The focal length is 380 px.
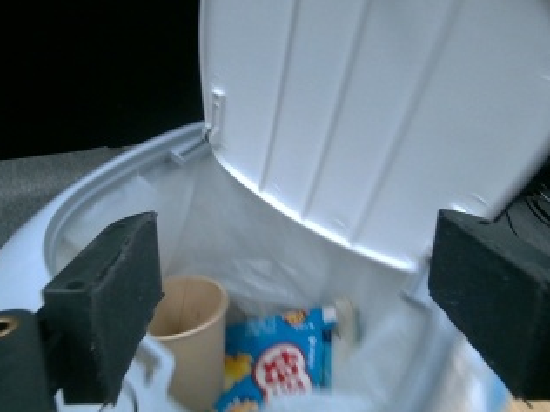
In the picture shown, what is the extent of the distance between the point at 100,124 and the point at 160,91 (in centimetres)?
25.8

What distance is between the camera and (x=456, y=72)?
0.483 feet

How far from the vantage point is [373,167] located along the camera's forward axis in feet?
0.63

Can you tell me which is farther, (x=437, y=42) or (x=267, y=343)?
(x=267, y=343)

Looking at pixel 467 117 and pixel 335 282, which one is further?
pixel 335 282

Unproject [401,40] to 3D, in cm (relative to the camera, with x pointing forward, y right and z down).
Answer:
(15.2, 5.0, -6.6)

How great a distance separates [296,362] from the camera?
0.29 m

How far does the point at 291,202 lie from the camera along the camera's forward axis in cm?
23.7

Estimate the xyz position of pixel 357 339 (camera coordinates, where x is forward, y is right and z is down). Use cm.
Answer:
(27.8, 6.0, 9.8)

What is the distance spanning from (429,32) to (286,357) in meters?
0.25

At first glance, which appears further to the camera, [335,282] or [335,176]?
[335,282]

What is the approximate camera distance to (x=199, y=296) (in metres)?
0.28

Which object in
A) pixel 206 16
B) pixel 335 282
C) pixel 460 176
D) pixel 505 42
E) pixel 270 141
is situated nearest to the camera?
pixel 505 42

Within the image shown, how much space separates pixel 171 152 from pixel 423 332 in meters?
0.17

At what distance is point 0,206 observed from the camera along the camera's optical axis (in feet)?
4.25

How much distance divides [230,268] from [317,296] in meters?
0.08

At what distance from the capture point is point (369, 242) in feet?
0.71

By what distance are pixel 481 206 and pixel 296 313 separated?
19.5cm

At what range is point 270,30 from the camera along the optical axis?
0.591 ft

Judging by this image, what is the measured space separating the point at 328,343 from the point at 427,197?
165 mm

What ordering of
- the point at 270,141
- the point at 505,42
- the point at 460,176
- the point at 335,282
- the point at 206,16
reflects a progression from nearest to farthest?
1. the point at 505,42
2. the point at 460,176
3. the point at 206,16
4. the point at 270,141
5. the point at 335,282

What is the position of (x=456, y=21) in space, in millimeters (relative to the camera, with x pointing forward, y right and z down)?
(138, 66, -67)

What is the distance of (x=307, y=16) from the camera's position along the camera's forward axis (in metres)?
0.17
